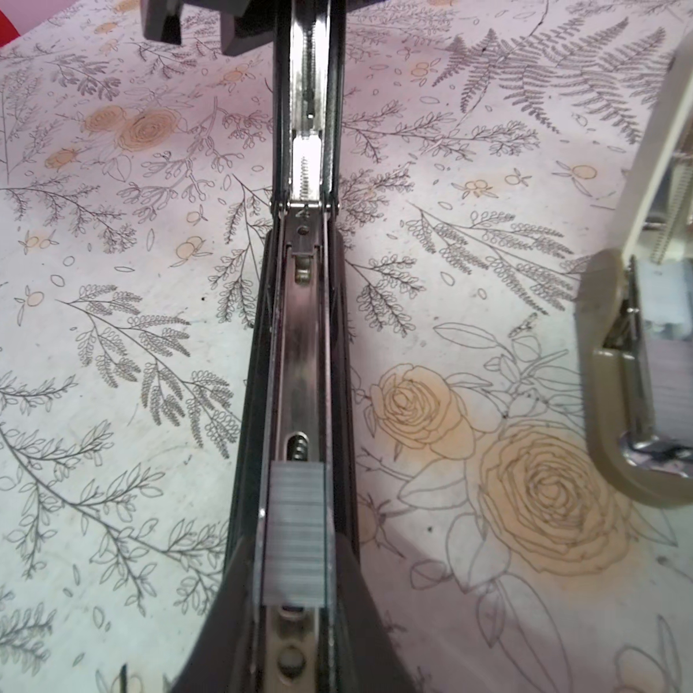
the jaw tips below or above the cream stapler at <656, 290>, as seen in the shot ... below
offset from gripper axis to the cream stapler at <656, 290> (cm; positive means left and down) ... -10.2, -5.0
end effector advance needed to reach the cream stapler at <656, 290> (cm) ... 3.8
